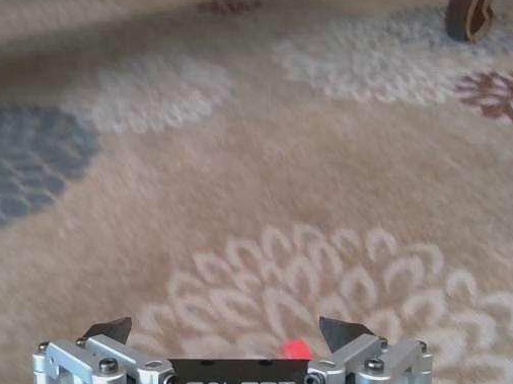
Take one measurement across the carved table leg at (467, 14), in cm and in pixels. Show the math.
Actual span ≈ 9.7 cm
Edge pixels: (446, 14), (493, 14)
Apparent span = 493 - 446 = 47 px
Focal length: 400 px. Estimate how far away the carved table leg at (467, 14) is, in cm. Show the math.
Distance from the camera = focal length × actual span / apparent span = 400 × 9.7 / 47 = 82.6 cm
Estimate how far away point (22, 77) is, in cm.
87.2
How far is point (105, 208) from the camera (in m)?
0.55
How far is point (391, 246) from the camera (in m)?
0.47
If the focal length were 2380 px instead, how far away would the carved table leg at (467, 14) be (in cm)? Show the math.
Distance from the camera = focal length × actual span / apparent span = 2380 × 9.7 / 47 = 491.2 cm
